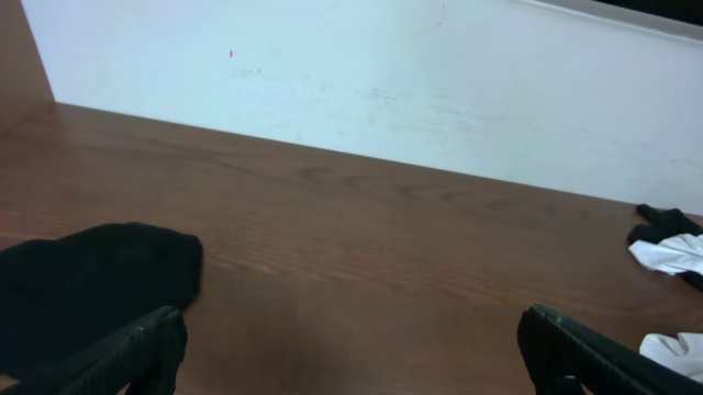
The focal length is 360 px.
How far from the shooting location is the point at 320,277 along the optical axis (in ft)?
1.69

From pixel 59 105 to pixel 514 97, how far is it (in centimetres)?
91.1

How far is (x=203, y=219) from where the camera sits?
0.55 meters

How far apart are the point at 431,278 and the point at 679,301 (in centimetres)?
46.9

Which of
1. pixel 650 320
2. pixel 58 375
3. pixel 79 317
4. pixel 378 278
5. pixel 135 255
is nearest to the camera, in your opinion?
pixel 58 375

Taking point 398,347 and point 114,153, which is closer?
point 398,347

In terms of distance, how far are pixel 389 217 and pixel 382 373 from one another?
0.931 feet

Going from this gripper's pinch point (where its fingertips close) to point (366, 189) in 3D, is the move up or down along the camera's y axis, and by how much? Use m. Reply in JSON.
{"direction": "up", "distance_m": 0.051}

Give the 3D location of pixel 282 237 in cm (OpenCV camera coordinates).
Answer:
(-11.2, 6.2, 55.7)

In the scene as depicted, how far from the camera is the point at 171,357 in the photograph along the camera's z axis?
9.0 cm

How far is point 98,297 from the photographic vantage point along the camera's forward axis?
37.3cm

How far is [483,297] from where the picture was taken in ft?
1.79

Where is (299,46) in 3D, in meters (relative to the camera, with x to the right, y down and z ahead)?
(-0.101, -0.277, 0.650)

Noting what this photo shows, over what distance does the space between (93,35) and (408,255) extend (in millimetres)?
686

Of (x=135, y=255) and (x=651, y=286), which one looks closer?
(x=135, y=255)

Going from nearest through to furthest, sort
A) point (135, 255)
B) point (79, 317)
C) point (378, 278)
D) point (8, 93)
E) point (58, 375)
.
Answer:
point (58, 375), point (79, 317), point (135, 255), point (378, 278), point (8, 93)

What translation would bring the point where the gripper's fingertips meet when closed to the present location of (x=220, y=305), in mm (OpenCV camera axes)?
(-168, 102, 352)

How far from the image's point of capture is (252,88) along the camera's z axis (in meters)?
0.70

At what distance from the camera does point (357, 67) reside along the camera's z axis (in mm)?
672

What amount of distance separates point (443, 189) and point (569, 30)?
0.36 metres

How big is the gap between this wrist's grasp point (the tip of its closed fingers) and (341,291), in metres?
0.42

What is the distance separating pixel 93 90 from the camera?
706 mm

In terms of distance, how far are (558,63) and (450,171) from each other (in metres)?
0.29

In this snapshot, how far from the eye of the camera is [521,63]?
661 mm

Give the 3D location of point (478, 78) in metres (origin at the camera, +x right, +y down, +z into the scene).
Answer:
(0.237, -0.229, 0.679)

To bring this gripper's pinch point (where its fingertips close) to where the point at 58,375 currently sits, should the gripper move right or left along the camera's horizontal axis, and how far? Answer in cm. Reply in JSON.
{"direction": "left", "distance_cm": 4.8}
